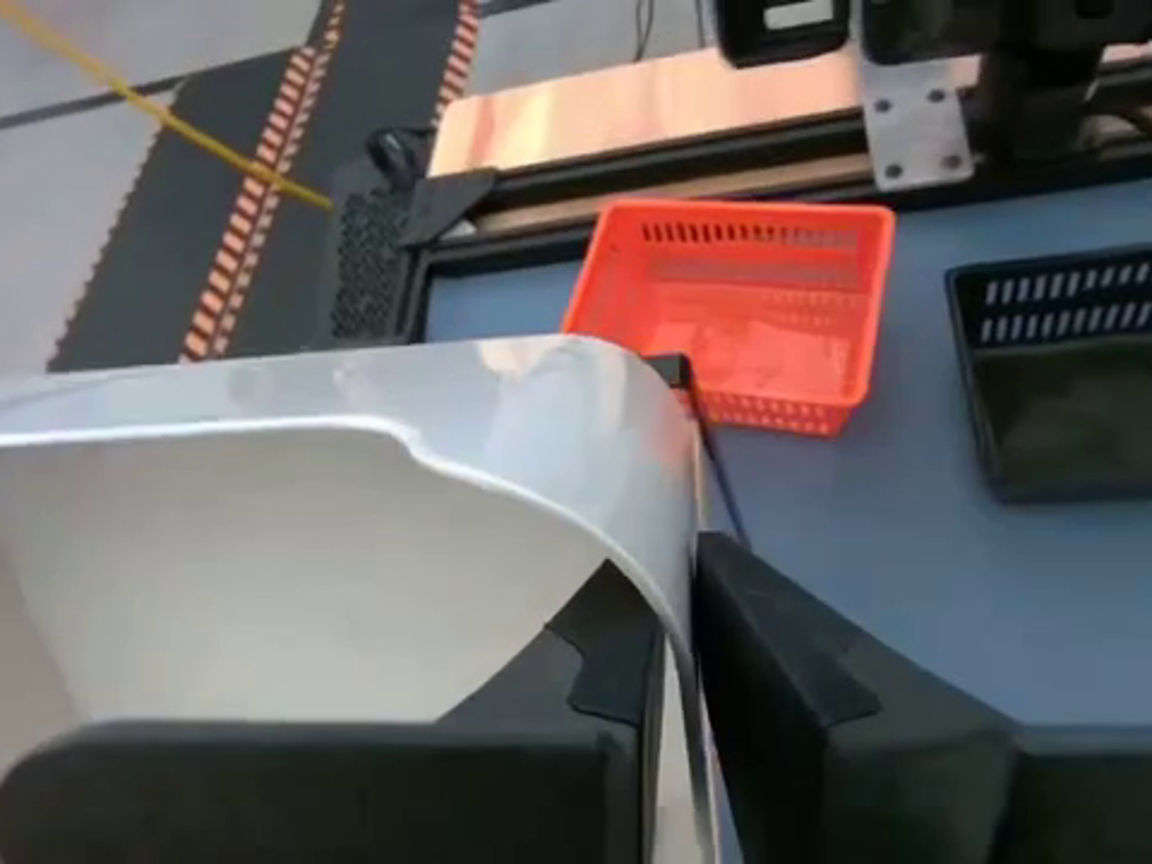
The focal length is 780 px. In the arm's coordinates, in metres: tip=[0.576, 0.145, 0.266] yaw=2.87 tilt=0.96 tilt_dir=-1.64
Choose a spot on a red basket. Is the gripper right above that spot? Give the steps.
Red basket: pixel (738, 286)
Going straight down, the gripper lands at: (815, 821)
Error right in the picture ≈ -0.002 m
Error up in the picture ≈ 0.279 m
Picture right, in the arm's axes = (cos(yaw), sin(yaw)) = (cos(2.87), sin(2.87)) = (-0.963, 0.268)
Picture up, in the arm's axes = (-sin(yaw), cos(yaw)) = (-0.268, -0.963)
Move = error right · picture right + error up · picture up = -0.002 · (-0.963, 0.268) + 0.279 · (-0.268, -0.963) = (-0.073, -0.269) m
Goal = tip + move = (0.576, 0.145) + (-0.073, -0.269) = (0.503, -0.124) m
Distance to move = √((-0.073)² + (-0.269)²) = 0.279 m
Lined up (within 0.02 m)? 0.279 ≥ 0.02, so no
